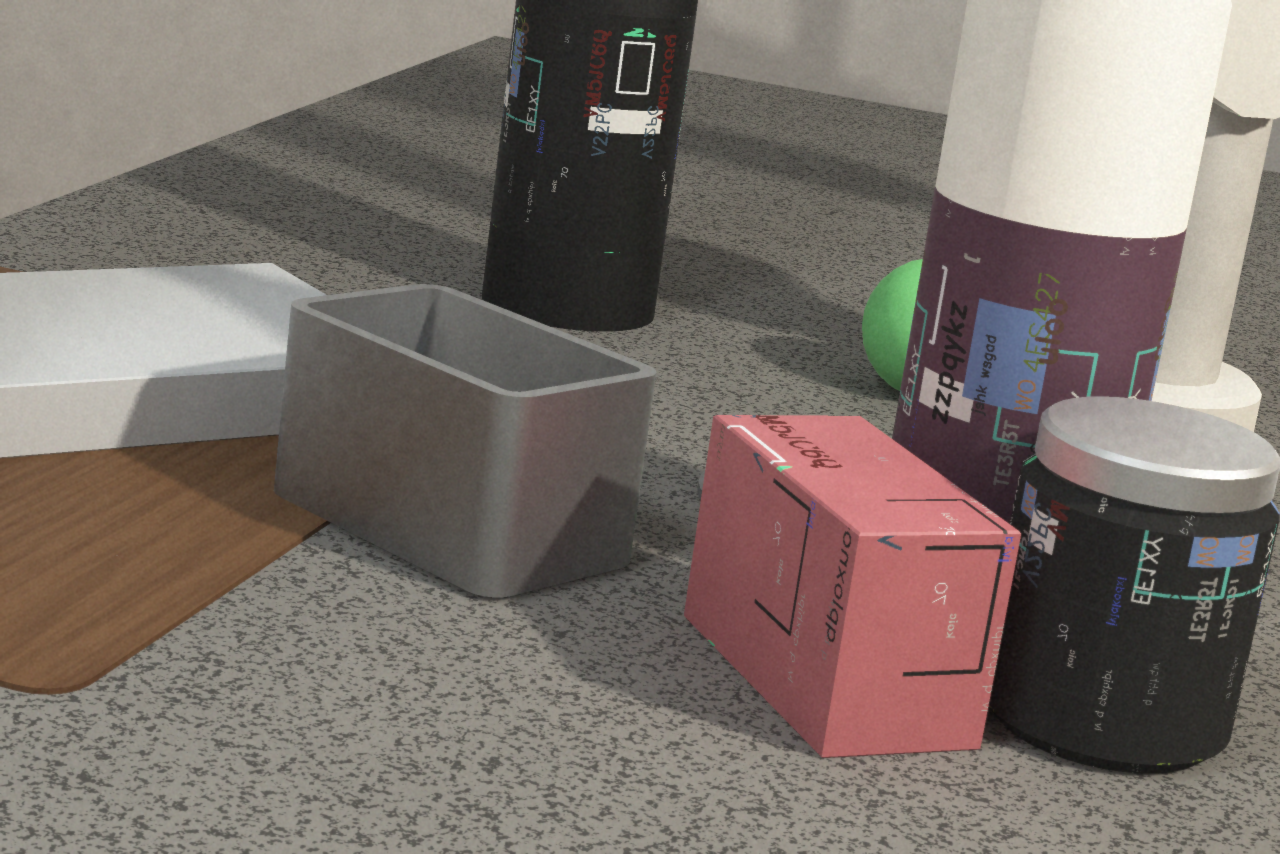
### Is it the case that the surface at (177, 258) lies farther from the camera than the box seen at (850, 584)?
yes

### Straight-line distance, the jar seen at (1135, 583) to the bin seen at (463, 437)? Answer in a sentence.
They're about 9.2 inches apart.

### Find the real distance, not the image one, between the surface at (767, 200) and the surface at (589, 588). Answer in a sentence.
I'd say 28.1 inches.

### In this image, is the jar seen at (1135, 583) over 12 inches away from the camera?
yes

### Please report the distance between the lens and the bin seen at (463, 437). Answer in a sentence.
The depth is 33.4 inches.

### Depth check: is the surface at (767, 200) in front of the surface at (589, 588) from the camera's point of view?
no

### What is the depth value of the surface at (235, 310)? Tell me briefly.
Somewhere near 41.3 inches.

